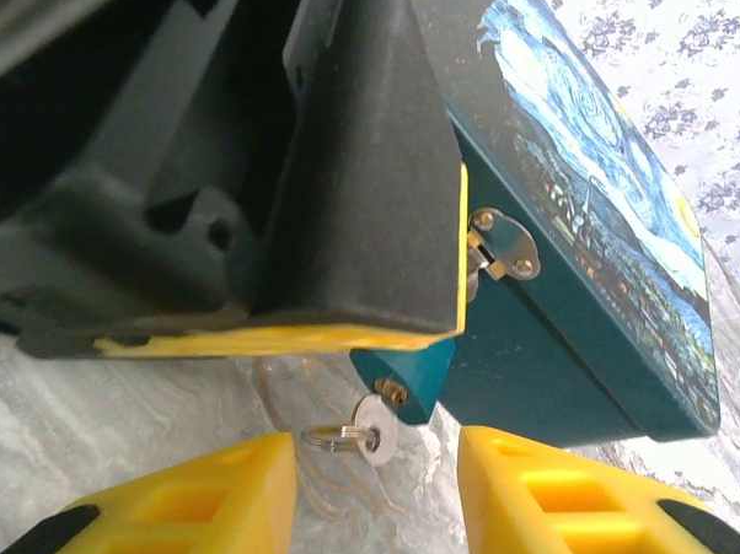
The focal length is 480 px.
the surface at (21, 328) depth from viewpoint: 6.0 cm.
lens-to-surface at (432, 54) distance: 11.0 cm.
depth reading for the surface at (717, 191): 53.5 cm.
